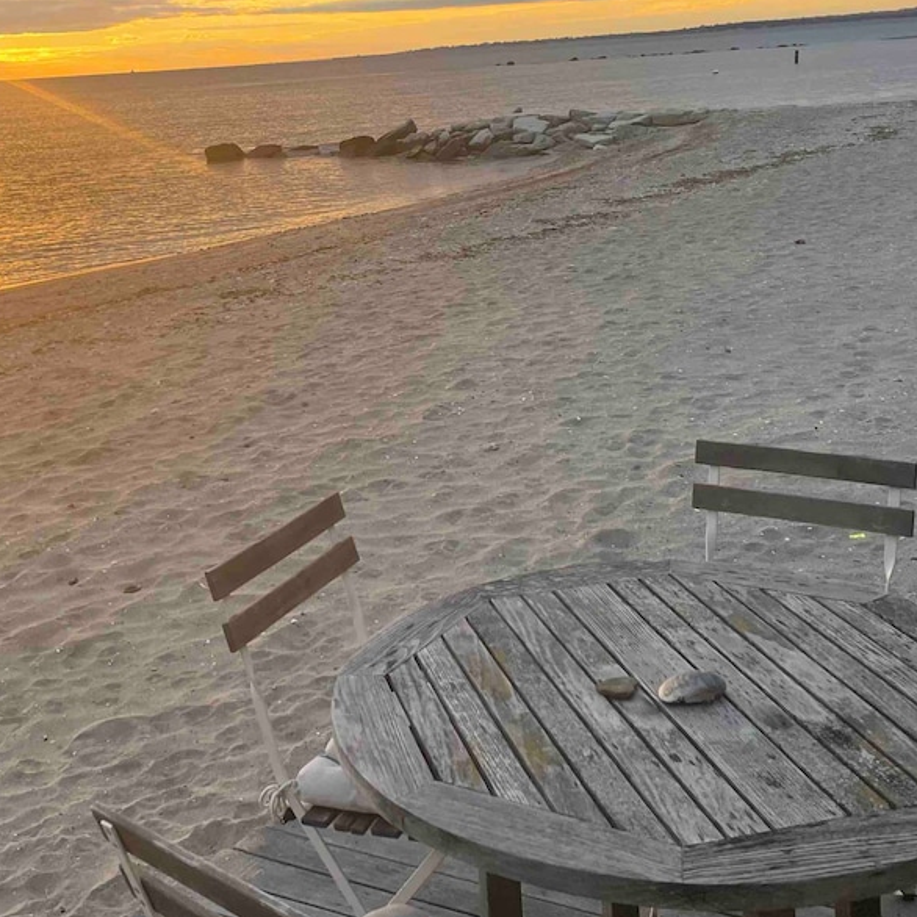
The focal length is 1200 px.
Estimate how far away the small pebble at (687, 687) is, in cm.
270.7
